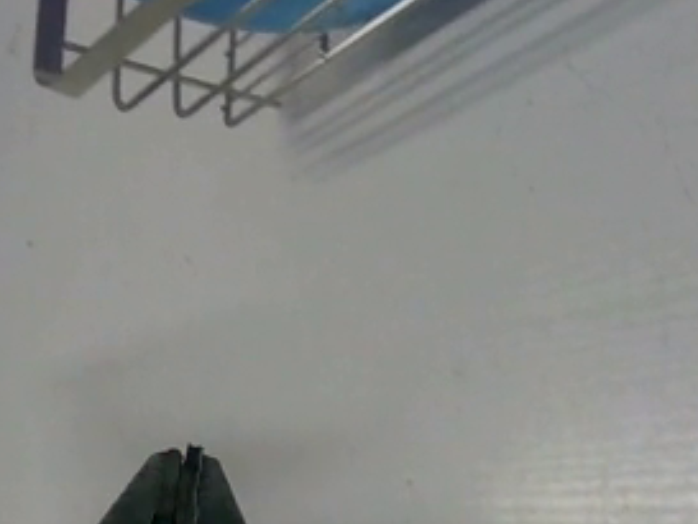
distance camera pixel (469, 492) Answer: 0.332 metres.
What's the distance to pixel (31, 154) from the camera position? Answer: 0.673 metres.
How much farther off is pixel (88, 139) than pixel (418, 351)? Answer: 0.246 metres.
